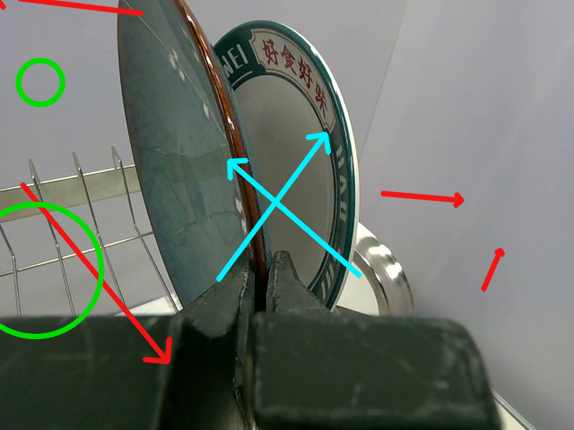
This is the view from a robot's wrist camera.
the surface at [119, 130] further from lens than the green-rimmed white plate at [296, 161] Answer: yes
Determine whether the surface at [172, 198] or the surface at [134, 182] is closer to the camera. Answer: the surface at [172, 198]
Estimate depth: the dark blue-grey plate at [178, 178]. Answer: 19.4 centimetres
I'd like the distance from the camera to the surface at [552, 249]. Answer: 48.3 centimetres
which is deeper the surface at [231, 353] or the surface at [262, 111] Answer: the surface at [262, 111]
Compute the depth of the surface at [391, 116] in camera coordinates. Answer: 64.3 centimetres
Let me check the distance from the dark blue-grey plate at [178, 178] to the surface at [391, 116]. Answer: 54.5 centimetres
